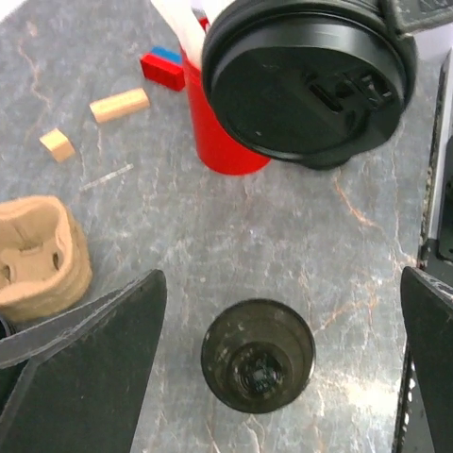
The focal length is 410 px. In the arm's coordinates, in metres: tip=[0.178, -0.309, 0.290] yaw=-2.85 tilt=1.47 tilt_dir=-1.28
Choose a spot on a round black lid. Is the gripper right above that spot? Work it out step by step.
Round black lid: pixel (309, 87)
Spot straight below the gripper: (278, 393)
Offset right in the picture ≈ 0.010 m
Offset up in the picture ≈ 0.062 m
Picture right, in the arm's axes = (cos(yaw), sin(yaw)) = (cos(-2.85), sin(-2.85)) = (-0.958, -0.287)
Picture up, in the arm's axes = (-sin(yaw), cos(yaw)) = (0.287, -0.958)
Move = offset right × picture right + offset up × picture up = 0.010 × (-0.958, -0.287) + 0.062 × (0.287, -0.958) = (0.008, -0.062) m
Target = tip + move = (0.178, -0.309) + (0.008, -0.062) = (0.186, -0.371) m
Length of the move = √(0.008² + (-0.062)²) = 0.063 m
Lined up (within 0.02 m)? 0.063 ≥ 0.02, so no
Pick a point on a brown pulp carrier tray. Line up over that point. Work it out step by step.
Brown pulp carrier tray: pixel (8, 263)
Spot straight below the gripper: (278, 393)
Offset right in the picture ≈ -0.263 m
Offset up in the picture ≈ 0.124 m
Picture right, in the arm's axes = (cos(yaw), sin(yaw)) = (cos(-2.85), sin(-2.85)) = (-0.958, -0.287)
Picture up, in the arm's axes = (-sin(yaw), cos(yaw)) = (0.287, -0.958)
Move = offset right × picture right + offset up × picture up = -0.263 × (-0.958, -0.287) + 0.124 × (0.287, -0.958) = (0.288, -0.043) m
Target = tip + move = (0.178, -0.309) + (0.288, -0.043) = (0.466, -0.352) m
Length of the move = √(0.288² + (-0.043)²) = 0.291 m
Lined up already (within 0.02 m)? 0.291 ≥ 0.02, so no
